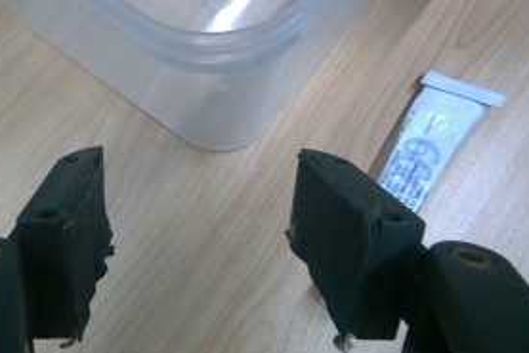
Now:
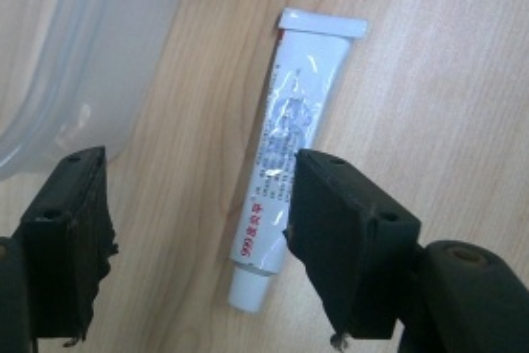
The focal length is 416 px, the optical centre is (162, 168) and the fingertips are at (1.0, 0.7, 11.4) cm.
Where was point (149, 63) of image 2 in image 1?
[299, 81]
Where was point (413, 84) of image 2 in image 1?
out of view
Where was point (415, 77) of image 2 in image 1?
out of view
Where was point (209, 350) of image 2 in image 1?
[283, 347]
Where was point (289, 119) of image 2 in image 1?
[418, 154]
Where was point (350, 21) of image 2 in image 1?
[489, 92]
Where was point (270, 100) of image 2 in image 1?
[401, 136]
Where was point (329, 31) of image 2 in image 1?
[468, 95]
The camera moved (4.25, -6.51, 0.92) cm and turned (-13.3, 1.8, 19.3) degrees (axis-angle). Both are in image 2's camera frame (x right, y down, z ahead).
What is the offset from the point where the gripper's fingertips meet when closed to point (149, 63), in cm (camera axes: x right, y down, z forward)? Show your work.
In image 1: (299, 81)
Lens distortion: small
Without the rotation = (299, 81) rotated by (13.3, -1.8, -19.3) degrees = (240, -67)
Shift in y = -67 - 63 = -130 px
Pixels from centre = -67 - 168 = -235 px
Depth = (focal length * move down - pixels from centre * move ahead) / shift = (416 * (-6.51) - (-235) * 0.92) / (-130) = (-2708.16 - (-216.2)) / (-130) = -2491.96 / (-130) = 19.2 cm
Right of the camera = (x - centre x) * depth / focal length = (149 - 162) * 19.2 / 416 = -0.6 cm
Down from the camera = (y - centre y) * depth / focal length = (63 - 168) * 19.2 / 416 = -4.8 cm
Offset = (right, down, depth) - fingertips = (-0.6, -4.8, 19.2) - (1.0, 0.7, 11.4) = (-1.6, -5.5, 7.8) cm
Would the fingertips close on that exact spot? no
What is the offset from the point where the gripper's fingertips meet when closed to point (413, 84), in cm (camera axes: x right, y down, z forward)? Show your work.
In image 1: out of view, so can't triangulate
Estimated depth: about 17.5 cm
Right of the camera: about 10.7 cm
Down from the camera: about -3.6 cm
Offset = (right, down, depth) - fingertips = (10.7, -3.6, 17.5) - (1.0, 0.7, 11.4) = (9.7, -4.3, 6.1) cm
Would the fingertips close on that exact spot? no
